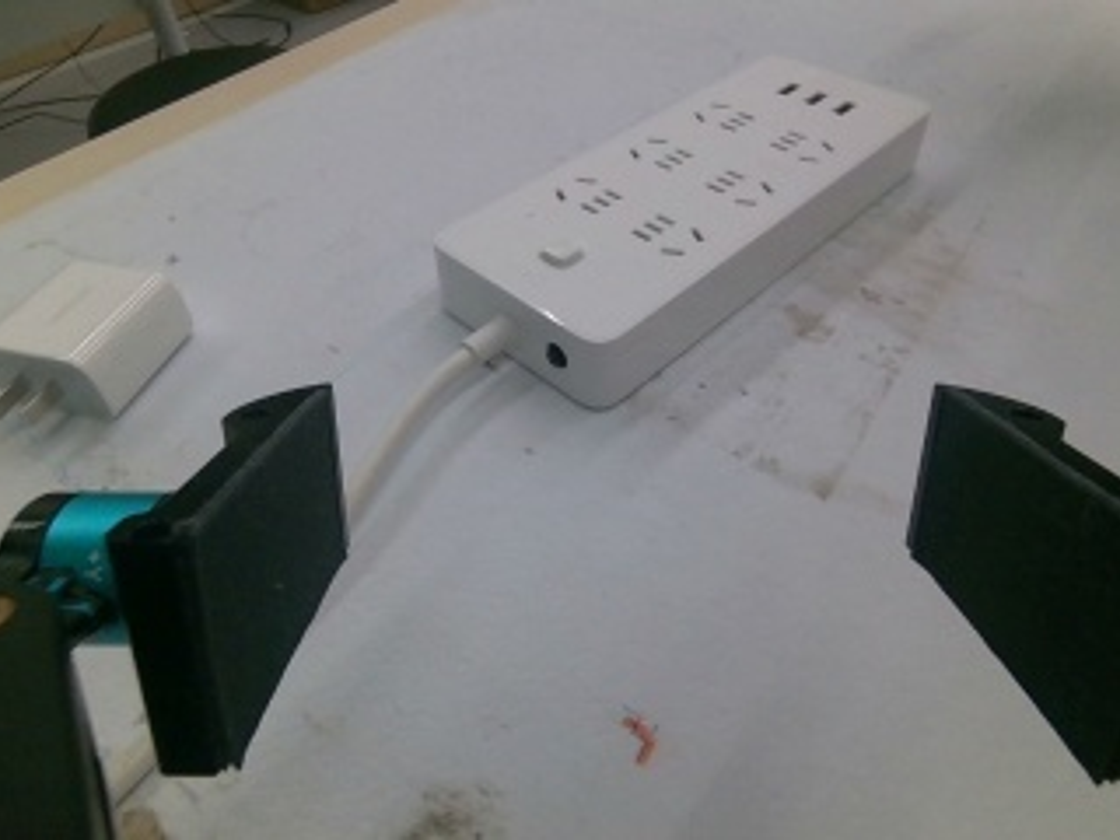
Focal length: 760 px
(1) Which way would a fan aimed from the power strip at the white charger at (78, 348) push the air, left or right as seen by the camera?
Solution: left
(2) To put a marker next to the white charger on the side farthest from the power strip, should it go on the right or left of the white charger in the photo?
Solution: left
